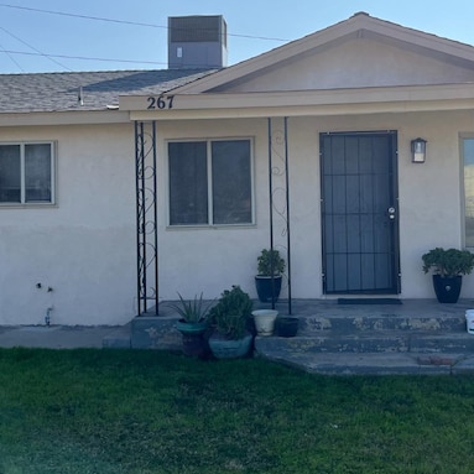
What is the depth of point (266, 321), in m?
6.38
